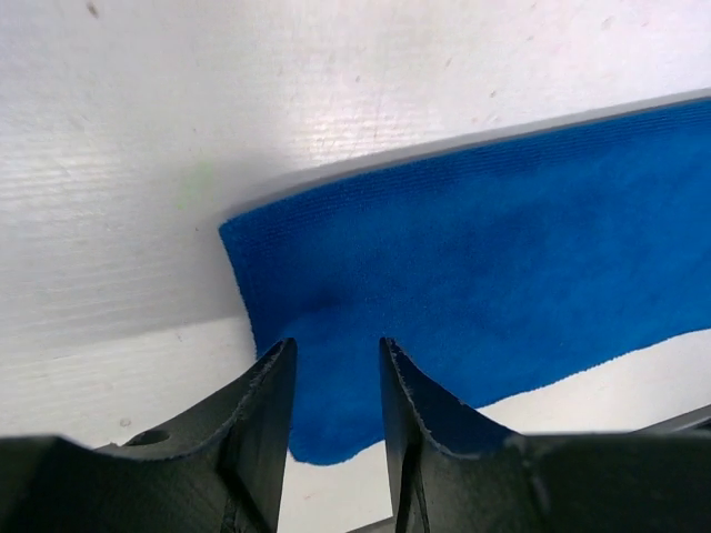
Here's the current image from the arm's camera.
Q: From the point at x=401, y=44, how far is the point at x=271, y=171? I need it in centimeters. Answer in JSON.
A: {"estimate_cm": 5.6}
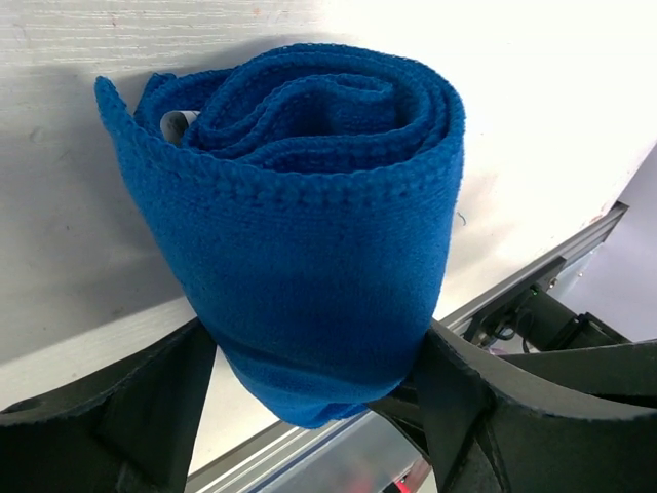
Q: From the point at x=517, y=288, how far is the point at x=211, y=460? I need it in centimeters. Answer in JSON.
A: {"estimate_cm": 37.3}
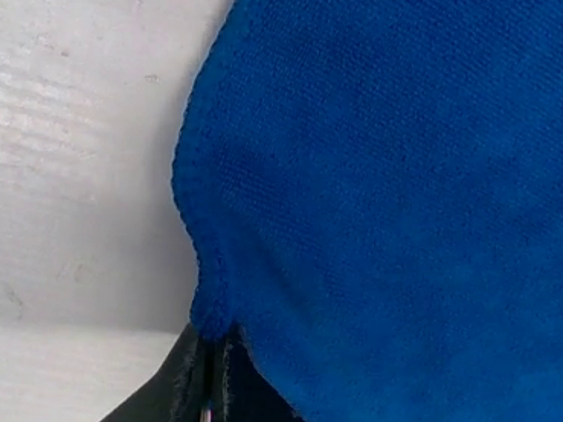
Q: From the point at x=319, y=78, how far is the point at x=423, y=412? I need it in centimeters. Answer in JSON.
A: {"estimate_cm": 11.0}
